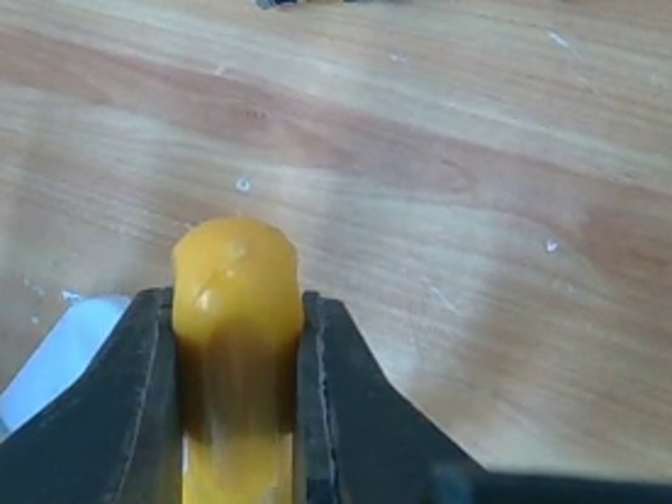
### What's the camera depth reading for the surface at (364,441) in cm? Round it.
9

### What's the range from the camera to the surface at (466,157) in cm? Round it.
22

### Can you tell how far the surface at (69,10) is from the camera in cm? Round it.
25

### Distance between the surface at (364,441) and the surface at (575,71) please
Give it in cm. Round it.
13

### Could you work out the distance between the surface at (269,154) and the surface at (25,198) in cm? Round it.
7

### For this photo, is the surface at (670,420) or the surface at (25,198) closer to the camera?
surface at (670,420)

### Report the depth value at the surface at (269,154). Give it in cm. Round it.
23

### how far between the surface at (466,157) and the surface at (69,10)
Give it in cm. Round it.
11

